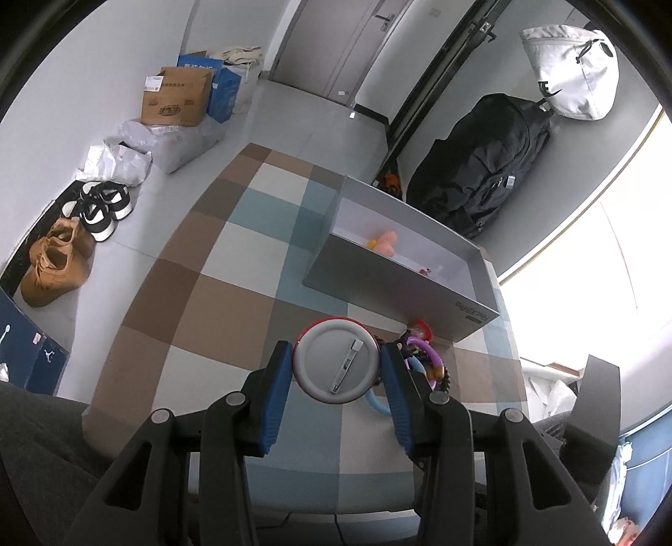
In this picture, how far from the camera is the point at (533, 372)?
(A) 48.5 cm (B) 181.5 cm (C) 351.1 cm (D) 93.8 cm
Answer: D
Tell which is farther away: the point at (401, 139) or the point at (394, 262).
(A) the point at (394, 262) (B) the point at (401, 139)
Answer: B
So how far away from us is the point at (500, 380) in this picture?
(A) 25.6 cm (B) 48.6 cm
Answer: A
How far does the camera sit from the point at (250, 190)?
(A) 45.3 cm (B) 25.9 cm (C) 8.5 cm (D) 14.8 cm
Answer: B
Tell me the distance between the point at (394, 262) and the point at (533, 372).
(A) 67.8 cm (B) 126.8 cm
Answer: B
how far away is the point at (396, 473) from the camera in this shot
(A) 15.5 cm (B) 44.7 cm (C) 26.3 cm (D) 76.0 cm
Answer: A
